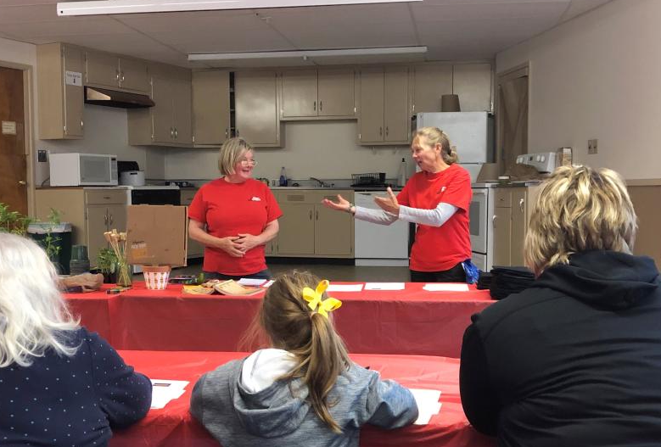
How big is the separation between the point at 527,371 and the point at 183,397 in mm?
883

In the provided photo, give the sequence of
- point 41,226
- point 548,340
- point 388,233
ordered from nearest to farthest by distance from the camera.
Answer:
point 548,340, point 41,226, point 388,233

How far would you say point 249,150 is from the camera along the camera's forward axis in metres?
3.43

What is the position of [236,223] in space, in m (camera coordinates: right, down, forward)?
(-0.48, 0.00, 3.39)

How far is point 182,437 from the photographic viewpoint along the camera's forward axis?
160 cm

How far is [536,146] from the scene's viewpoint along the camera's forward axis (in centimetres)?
689

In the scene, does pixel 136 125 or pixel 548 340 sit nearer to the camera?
pixel 548 340

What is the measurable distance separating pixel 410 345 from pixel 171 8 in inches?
142

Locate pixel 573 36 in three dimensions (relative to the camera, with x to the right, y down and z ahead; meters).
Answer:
(2.18, -1.68, 6.12)

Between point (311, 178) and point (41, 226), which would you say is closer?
point (41, 226)

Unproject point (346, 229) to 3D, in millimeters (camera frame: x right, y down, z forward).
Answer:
(197, 74, 8234)

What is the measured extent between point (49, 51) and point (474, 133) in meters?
4.66

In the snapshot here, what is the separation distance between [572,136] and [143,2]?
12.8ft

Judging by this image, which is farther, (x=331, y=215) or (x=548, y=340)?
(x=331, y=215)

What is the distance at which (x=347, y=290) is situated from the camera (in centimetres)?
309

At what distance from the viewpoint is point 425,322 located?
2.84 meters

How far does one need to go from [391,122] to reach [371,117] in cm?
27

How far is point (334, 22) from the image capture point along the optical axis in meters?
6.15

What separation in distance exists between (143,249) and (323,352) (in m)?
2.06

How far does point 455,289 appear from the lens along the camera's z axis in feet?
9.97

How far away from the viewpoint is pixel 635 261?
1259mm

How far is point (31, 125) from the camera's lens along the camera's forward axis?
22.9 ft

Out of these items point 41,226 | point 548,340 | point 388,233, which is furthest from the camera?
point 388,233
